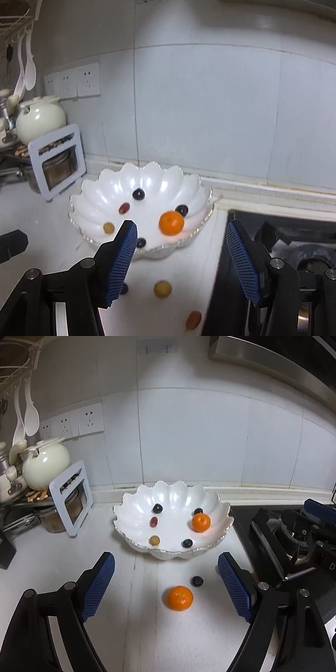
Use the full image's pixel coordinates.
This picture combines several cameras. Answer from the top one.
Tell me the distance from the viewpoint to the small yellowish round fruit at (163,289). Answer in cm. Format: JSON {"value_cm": 25.0}
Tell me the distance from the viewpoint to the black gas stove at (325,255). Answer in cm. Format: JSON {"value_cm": 22.8}
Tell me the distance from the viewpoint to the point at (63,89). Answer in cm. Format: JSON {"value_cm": 53.6}
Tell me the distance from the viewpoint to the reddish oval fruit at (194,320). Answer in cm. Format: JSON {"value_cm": 20.8}
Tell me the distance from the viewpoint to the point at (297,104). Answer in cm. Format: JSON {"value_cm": 34.7}
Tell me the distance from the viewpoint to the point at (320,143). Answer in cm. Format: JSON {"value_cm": 35.9}
